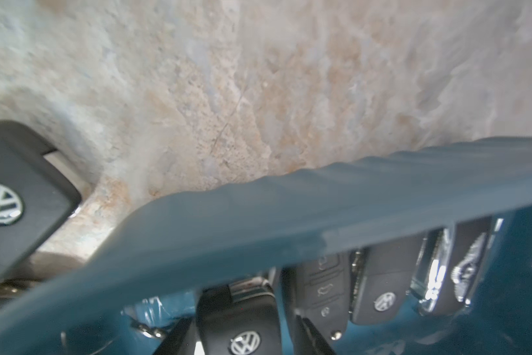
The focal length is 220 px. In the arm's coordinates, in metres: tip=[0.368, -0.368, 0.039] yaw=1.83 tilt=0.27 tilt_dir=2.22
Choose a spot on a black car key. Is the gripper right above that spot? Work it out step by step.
Black car key: at (242, 334)
Going straight down, the gripper lands at: (246, 325)
Error right in the picture ≈ -0.003 m
Error up in the picture ≈ 0.004 m
Picture right, in the arm's axes = (cos(yaw), sin(yaw)) = (cos(1.83), sin(1.83)) = (-0.256, 0.967)
Picture up, in the arm's axes = (-sin(yaw), cos(yaw)) = (-0.967, -0.256)
Move = error right × picture right + error up × picture up = -0.003 × (-0.256, 0.967) + 0.004 × (-0.967, -0.256) = (-0.003, -0.004) m
New position = tip + move = (0.368, -0.368) + (-0.003, -0.004) = (0.365, -0.372) m
Length of the move = √((-0.003)² + (-0.004)²) = 0.005 m
Lined up (within 0.02 m)? 0.005 < 0.02, so yes
